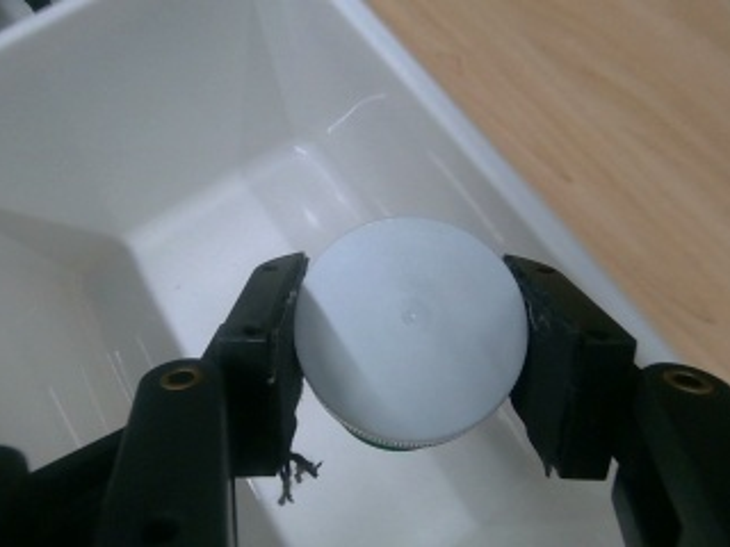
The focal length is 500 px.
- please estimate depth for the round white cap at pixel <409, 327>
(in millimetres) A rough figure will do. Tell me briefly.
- 86 mm or so.
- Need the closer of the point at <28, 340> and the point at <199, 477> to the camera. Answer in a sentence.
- The point at <199, 477> is nearer the lens.
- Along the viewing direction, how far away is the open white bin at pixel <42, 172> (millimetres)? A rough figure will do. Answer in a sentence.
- It's about 206 mm away.
